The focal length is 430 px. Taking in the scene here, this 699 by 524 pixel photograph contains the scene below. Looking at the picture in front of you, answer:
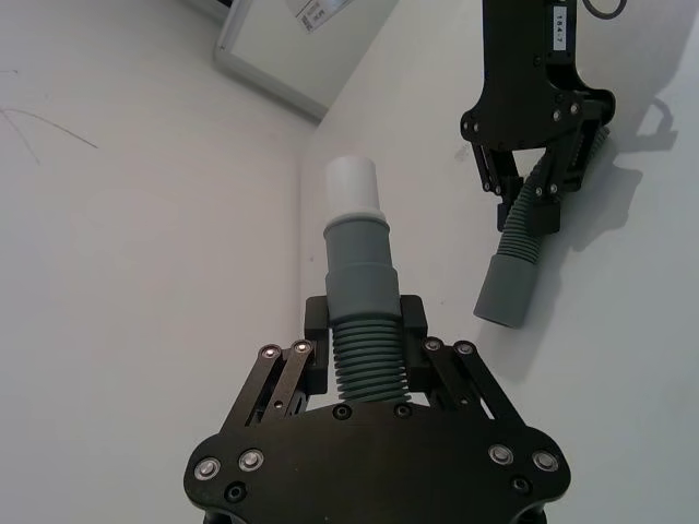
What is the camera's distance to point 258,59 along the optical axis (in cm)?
123.9

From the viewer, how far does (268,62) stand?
1.25 m

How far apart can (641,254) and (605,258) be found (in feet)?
0.07

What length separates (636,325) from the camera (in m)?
0.23

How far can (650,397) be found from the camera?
203 mm

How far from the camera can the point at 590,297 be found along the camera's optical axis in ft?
0.84

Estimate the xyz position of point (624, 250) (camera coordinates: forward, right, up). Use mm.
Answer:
(248, 161, 8)

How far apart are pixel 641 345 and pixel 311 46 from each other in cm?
121.4

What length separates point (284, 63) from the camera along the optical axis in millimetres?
1251

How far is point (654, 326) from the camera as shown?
21.8 centimetres

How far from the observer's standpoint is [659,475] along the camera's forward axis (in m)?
0.19

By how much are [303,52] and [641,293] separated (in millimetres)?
1205

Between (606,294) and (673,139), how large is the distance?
10.2cm

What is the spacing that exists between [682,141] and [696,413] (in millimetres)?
156

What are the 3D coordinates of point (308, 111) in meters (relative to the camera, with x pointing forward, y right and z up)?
(1.372, -0.128, 0.485)

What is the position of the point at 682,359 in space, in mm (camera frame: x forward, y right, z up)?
(201, 158, -46)

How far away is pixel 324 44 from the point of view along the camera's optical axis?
120.0 centimetres

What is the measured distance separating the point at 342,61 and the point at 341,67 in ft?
0.06
